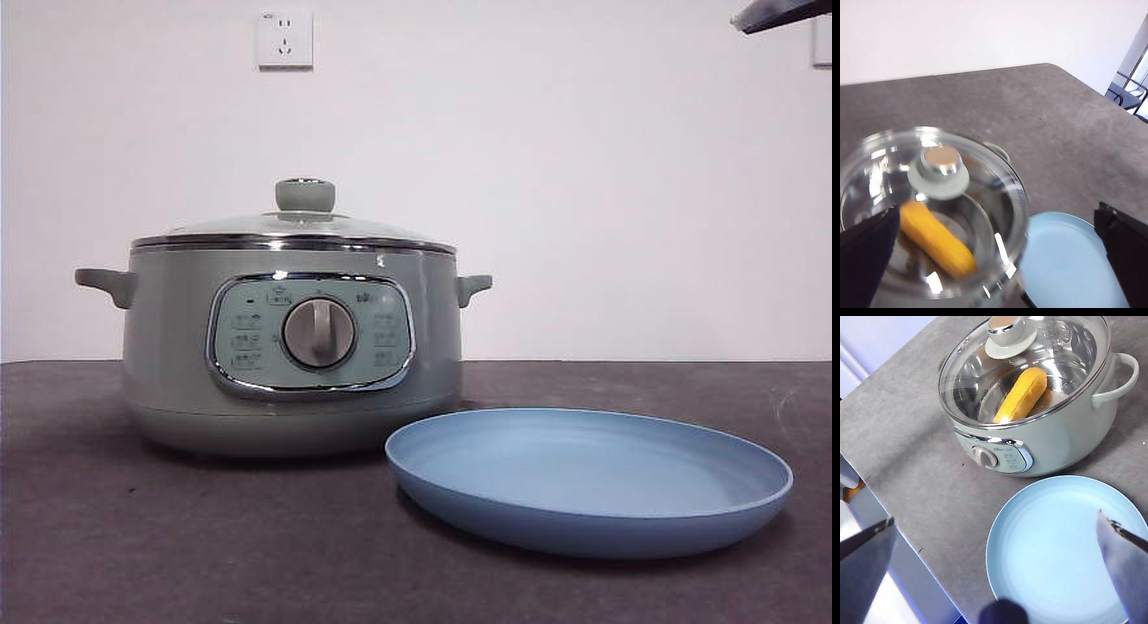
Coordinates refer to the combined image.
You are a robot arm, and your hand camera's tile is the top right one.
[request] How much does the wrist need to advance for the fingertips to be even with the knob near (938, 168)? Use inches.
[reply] 6.9 in
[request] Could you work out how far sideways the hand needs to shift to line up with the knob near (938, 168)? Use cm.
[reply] left by 6.4 cm
